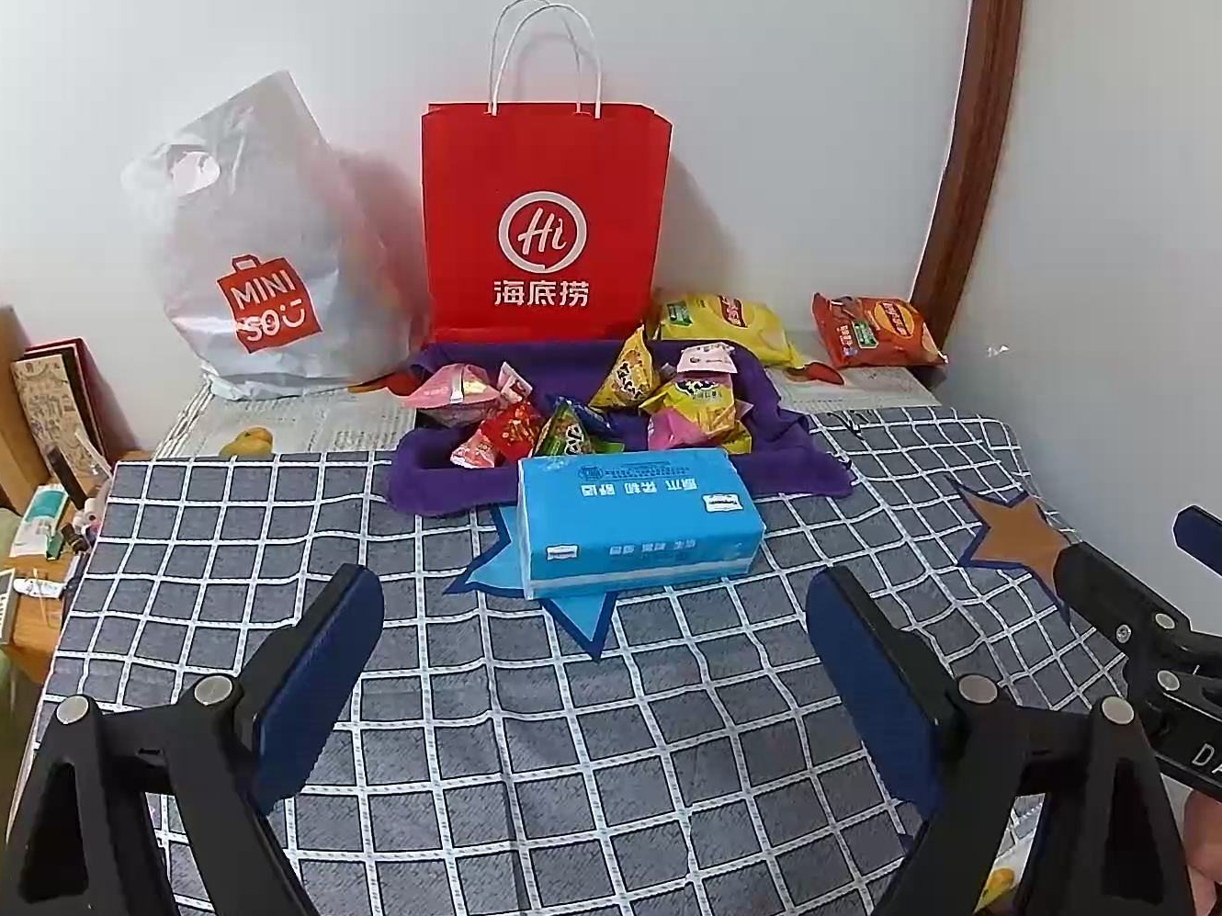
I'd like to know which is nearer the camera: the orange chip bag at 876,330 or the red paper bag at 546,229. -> red paper bag
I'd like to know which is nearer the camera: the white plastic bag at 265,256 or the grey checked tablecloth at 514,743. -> grey checked tablecloth
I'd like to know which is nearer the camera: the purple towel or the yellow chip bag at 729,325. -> purple towel
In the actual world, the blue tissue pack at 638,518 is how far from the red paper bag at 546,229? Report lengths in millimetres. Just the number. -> 308
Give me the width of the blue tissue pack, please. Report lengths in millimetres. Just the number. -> 94
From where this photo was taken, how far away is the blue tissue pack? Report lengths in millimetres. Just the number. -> 354
